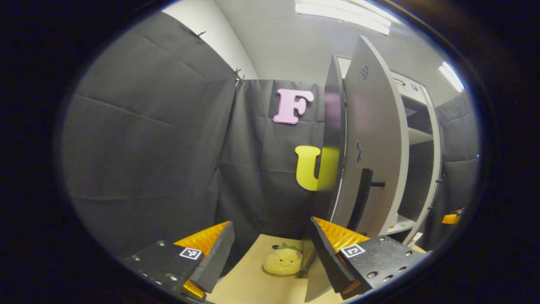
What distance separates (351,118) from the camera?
0.369 meters

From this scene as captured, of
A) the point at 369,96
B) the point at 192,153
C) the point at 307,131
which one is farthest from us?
the point at 307,131

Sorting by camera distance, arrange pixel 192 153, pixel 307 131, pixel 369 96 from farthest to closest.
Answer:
pixel 307 131 → pixel 192 153 → pixel 369 96

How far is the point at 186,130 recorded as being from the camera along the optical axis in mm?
657

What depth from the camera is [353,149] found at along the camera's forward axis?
338 millimetres

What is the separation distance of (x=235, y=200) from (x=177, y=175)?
51.9 cm

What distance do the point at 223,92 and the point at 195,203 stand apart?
0.920 m

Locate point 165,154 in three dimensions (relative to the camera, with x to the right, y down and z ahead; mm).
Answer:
(-492, 16, 526)

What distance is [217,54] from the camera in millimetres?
760

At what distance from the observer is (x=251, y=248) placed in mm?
701

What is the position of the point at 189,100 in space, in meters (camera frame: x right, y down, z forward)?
(-0.449, -0.329, 0.642)

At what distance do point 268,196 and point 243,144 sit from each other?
1.514 ft

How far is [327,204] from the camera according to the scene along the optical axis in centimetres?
41.6

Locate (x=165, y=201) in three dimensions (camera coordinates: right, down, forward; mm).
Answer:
(-509, 276, 503)

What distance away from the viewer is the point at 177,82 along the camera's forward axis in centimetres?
51.9

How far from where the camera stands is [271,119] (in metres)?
1.014

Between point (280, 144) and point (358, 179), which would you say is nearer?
point (358, 179)

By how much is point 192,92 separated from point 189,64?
0.204 meters

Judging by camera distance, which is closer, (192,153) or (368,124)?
(368,124)

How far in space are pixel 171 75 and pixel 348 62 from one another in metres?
0.837

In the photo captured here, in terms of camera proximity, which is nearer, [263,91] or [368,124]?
[368,124]

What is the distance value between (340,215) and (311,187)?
58.5 centimetres

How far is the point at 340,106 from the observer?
0.407m
